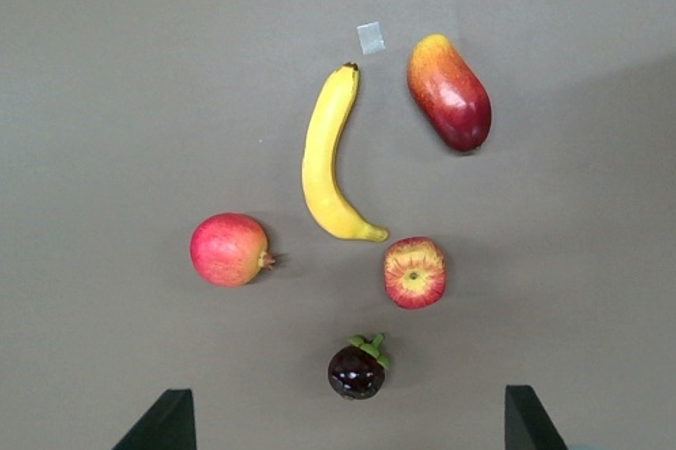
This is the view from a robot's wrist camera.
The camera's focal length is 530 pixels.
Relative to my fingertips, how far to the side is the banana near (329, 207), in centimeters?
left: 5.0
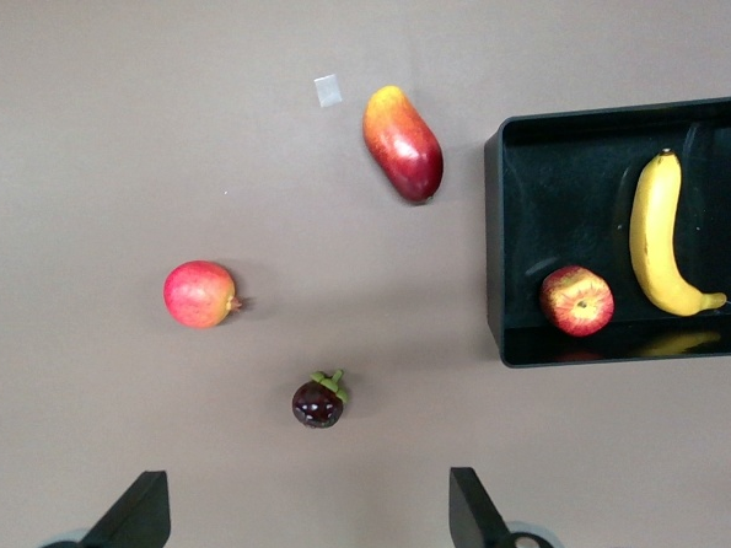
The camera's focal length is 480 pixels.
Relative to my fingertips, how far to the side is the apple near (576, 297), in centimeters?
right: 25.7
